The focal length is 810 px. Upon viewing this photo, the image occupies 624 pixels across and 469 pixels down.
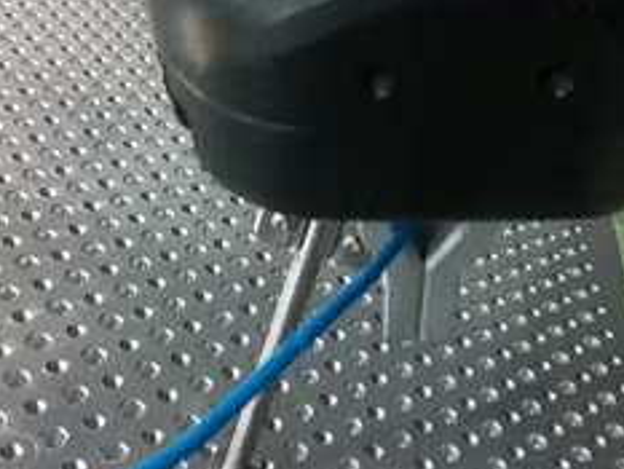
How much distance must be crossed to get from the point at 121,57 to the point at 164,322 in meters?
0.232

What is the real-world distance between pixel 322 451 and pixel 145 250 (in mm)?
125

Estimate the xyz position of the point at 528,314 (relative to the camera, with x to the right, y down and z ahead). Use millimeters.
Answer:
(110, 41, 405)

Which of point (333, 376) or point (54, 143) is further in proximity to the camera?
point (54, 143)

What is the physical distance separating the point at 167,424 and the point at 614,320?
25.2cm

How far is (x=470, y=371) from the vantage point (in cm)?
35.7

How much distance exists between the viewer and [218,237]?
0.385m

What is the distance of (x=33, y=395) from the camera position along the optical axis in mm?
283

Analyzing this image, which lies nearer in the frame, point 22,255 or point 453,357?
point 22,255

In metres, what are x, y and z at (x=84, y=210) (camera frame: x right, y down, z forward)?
(-0.102, -0.011, 0.373)

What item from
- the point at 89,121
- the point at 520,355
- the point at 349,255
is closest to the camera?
the point at 520,355

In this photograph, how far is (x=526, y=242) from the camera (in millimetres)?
463

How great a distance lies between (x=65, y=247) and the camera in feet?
1.146

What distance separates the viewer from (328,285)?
37.9 cm

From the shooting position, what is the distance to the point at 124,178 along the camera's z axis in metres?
0.404

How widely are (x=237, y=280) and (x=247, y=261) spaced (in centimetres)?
1.7

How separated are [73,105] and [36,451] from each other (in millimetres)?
228

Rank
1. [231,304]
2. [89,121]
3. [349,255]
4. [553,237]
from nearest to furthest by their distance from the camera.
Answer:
[231,304]
[349,255]
[89,121]
[553,237]

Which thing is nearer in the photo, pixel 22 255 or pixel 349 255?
pixel 22 255

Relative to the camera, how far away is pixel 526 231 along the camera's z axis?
0.472 metres

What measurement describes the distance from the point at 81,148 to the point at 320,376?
176mm

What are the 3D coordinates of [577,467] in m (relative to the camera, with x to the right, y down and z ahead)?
(0.109, 0.096, 0.324)

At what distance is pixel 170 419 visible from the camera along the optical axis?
29.0 centimetres
